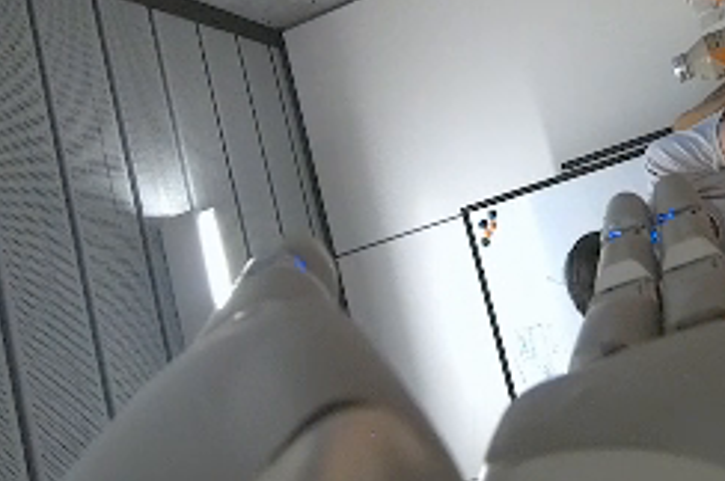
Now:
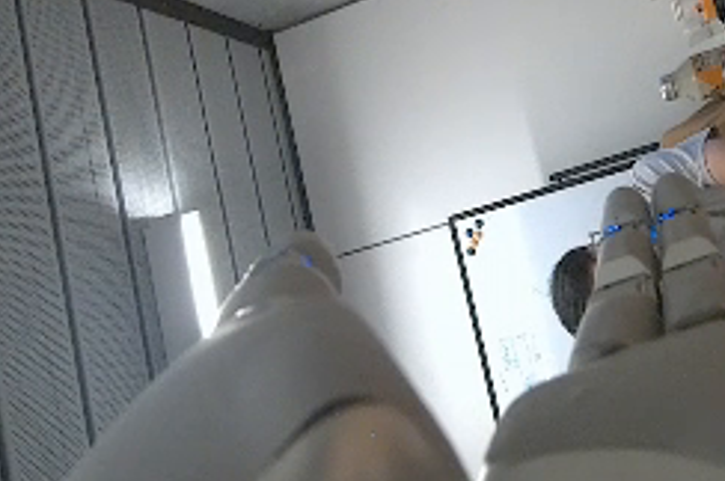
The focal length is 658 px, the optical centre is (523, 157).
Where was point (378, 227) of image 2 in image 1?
[391, 220]
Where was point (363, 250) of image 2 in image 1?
[378, 244]
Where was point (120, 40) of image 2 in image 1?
[131, 41]
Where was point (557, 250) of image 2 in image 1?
[571, 237]
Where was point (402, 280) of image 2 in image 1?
[417, 273]
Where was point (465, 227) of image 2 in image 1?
[478, 218]
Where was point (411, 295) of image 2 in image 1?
[426, 288]
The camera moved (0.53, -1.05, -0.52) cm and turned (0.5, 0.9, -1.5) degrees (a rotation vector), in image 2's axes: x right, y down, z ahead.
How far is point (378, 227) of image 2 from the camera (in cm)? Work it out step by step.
Match in image 1: (391, 220)
Lens distortion: small
Without the rotation = (391, 220) rotated by (-0.5, -0.9, 1.5) degrees = (378, 222)
Parallax in y = 222 - 227 = -5 px, too small to triangulate
Depth ≈ 250.8 cm
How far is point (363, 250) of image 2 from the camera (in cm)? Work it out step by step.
Match in image 1: (378, 244)
Lens distortion: small, but non-square pixels can throw off triangulation
Depth ≈ 251.1 cm
